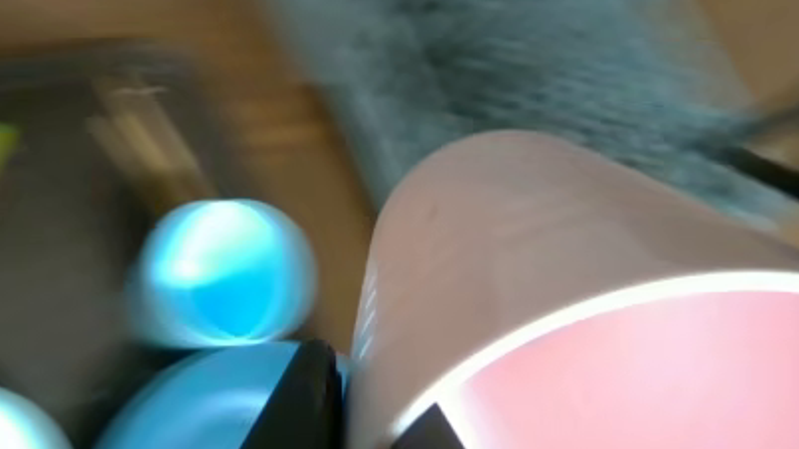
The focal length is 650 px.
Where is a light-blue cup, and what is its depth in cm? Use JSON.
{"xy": [219, 289], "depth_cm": 35.3}
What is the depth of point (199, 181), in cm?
43.9
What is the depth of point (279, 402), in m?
0.072
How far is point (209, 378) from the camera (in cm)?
36.2
